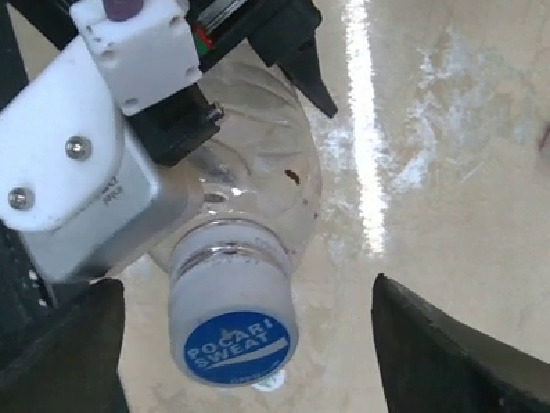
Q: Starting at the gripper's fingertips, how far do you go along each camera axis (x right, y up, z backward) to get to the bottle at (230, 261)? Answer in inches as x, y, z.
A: -0.1, 0.3, 0.8
